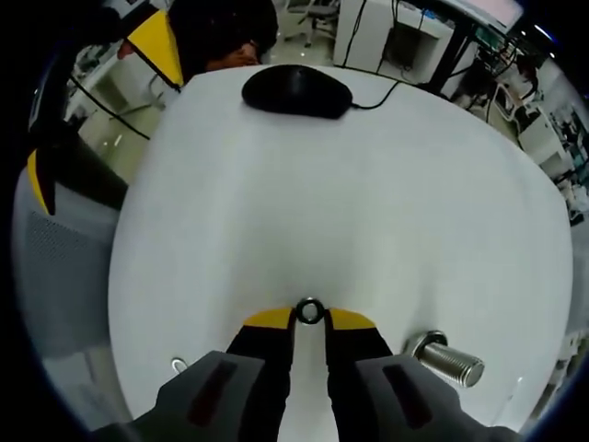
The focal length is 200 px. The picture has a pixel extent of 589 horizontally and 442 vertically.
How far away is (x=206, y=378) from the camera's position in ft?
0.137

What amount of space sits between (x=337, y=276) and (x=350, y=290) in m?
0.013

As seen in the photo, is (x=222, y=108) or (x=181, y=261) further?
(x=222, y=108)

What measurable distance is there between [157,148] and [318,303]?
0.218m

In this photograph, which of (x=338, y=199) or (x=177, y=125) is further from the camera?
(x=177, y=125)

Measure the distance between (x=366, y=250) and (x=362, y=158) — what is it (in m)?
0.075

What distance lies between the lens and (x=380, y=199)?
140 mm

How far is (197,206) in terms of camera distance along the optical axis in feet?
0.458

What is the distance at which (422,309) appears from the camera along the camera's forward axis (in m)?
0.118

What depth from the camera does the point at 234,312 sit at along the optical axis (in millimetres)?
119

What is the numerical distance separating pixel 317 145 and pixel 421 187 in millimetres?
96

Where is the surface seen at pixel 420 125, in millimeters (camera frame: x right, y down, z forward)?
(128, -108, 163)

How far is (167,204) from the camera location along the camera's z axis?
14.1 cm

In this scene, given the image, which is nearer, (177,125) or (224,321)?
(224,321)

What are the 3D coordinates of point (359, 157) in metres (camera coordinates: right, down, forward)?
(0.048, -0.056, 0.150)

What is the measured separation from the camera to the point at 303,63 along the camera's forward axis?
4.080 ft

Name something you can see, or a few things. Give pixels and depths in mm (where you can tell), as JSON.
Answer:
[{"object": "bolt", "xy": [447, 361]}, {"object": "table", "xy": [368, 184], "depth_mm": 144}, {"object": "washer", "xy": [308, 310], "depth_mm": 119}]

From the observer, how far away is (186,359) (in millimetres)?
107
